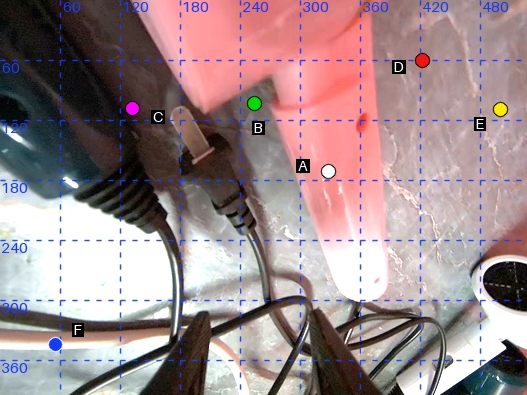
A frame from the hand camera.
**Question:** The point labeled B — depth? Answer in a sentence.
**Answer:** The point labeled B lies at roughly 9.6 cm from the camera.

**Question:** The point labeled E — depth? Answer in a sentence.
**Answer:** Measured from the camera, the point labeled E is 15.9 cm away.

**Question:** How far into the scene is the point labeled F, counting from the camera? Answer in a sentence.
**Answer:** The camera is separated from the point labeled F by 9.9 cm.

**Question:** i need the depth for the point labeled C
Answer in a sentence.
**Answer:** From the viewpoint of this photo, the point labeled C is 8.0 cm away.

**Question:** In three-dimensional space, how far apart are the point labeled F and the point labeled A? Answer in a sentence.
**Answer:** The distance of the point labeled F from the point labeled A is about 13.9 cm.

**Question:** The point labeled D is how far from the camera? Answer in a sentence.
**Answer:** The camera sees the point labeled D at a depth of 11.9 cm.

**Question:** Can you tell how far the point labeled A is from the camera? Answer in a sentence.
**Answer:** In this image, the depth of the point labeled A is roughly 7.7 cm.

